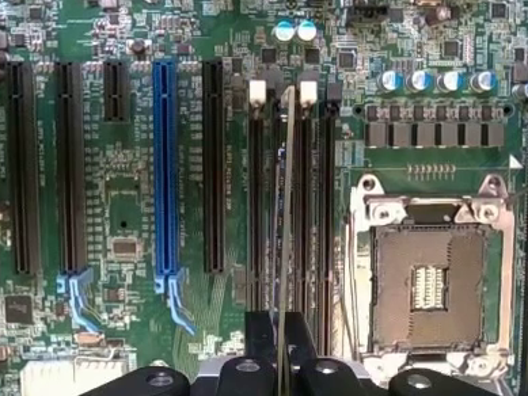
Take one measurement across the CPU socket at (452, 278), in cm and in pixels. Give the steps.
True span ≈ 6.4 cm
Opposite edges: (373, 278), (513, 278)
Span in pixels = 513 − 373 = 140 px
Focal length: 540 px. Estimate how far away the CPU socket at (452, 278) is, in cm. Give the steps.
Depth = focal length × true span ÷ span in pixels = 540 × 6.4 ÷ 140 = 24.7 cm
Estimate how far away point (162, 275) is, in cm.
22.5
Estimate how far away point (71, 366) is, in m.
0.232
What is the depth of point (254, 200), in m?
0.232
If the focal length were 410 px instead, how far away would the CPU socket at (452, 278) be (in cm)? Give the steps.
Depth = focal length × true span ÷ span in pixels = 410 × 6.4 ÷ 140 = 18.7 cm
